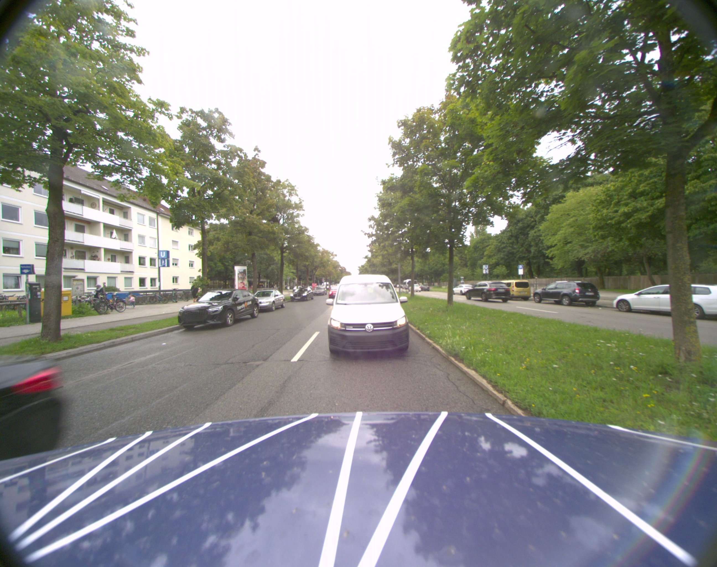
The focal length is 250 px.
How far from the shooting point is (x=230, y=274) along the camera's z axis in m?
60.9

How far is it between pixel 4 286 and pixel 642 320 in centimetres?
4266

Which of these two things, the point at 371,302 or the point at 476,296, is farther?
the point at 476,296

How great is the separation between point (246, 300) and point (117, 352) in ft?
17.3

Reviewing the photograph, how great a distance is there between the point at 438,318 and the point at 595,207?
18.9 meters

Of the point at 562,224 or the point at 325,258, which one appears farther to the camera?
the point at 325,258

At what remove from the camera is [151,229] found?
3617 cm

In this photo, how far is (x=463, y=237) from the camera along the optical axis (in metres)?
12.1

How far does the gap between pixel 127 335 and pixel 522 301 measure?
25698 mm

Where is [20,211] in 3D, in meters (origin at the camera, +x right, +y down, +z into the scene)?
(-29.66, -6.48, 22.00)

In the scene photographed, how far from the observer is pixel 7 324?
9.93 meters

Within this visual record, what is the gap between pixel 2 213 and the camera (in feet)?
68.2

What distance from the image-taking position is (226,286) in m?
58.6

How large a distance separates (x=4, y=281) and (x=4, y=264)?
144 centimetres

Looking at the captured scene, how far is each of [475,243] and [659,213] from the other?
63146 mm

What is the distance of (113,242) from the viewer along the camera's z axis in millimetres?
30389

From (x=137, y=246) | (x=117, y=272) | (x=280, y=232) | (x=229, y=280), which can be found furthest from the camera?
(x=229, y=280)

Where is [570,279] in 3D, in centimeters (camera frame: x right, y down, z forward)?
(3390, -109, 4056)

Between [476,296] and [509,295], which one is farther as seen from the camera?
[476,296]

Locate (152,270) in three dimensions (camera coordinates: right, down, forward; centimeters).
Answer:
(-2991, -224, 3626)

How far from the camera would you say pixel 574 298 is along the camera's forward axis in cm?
1629

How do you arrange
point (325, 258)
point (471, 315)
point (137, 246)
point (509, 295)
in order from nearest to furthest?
point (471, 315), point (509, 295), point (137, 246), point (325, 258)

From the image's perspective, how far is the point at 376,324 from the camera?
198 inches
